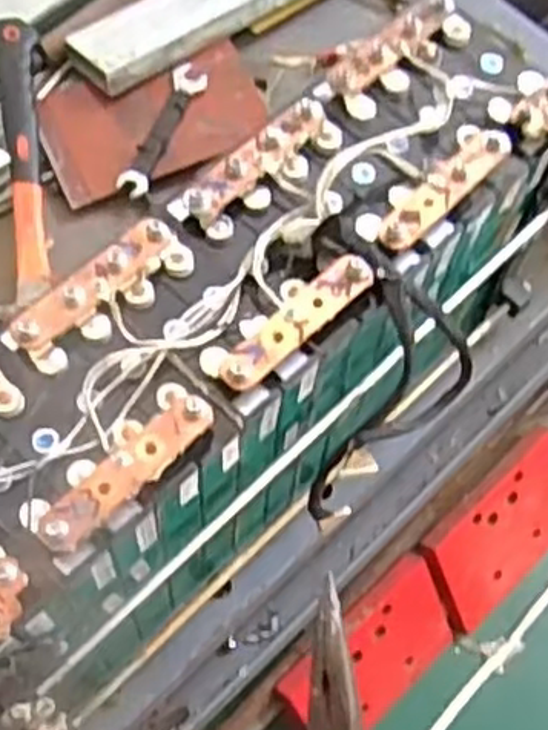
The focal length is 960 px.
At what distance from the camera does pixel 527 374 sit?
2.809 feet

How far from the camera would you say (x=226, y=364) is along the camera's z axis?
50.6 centimetres

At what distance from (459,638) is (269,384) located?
1.018 metres

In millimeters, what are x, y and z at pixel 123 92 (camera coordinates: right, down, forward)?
(-144, -257, 962)

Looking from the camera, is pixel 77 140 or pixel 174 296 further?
pixel 77 140

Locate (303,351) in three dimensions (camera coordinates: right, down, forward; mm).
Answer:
(16, -6, 525)

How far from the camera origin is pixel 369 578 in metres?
1.297

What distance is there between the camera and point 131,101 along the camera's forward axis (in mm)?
969

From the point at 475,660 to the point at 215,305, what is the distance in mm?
1060

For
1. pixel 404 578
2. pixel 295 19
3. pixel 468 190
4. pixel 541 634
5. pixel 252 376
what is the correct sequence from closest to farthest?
pixel 252 376 < pixel 468 190 < pixel 295 19 < pixel 404 578 < pixel 541 634

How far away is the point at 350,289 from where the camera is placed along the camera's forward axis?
533 mm

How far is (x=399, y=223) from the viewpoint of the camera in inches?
21.86

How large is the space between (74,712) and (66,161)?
53.1cm

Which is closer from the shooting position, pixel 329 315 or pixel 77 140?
pixel 329 315

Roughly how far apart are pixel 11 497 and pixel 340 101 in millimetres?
307

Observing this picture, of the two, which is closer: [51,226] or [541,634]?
[51,226]

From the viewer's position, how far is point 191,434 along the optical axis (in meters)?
0.486

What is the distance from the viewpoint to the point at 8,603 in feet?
1.446

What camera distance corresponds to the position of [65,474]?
482 mm

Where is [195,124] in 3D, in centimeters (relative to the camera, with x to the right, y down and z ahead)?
(-7.6, -22.7, 96.3)

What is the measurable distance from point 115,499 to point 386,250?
20.8 cm

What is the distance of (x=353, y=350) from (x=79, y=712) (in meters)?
0.292

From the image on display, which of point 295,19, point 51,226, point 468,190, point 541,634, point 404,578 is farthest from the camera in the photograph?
point 541,634
